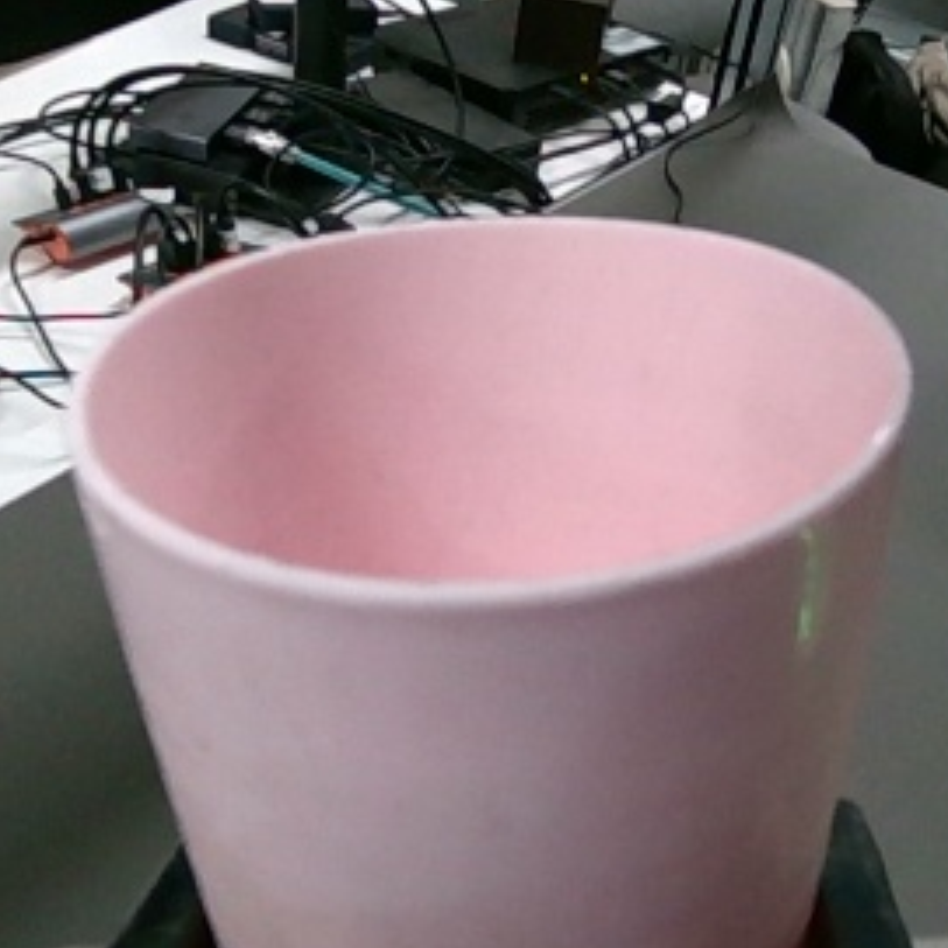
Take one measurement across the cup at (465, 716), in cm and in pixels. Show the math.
True span ≈ 5.6 cm
Opposite edges: (131, 664), (839, 776)
Apparent span = √((839 - 131)² + (776 - 664)²) = 717 px
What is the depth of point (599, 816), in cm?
9.4
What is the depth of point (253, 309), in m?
0.129
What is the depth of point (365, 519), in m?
0.145
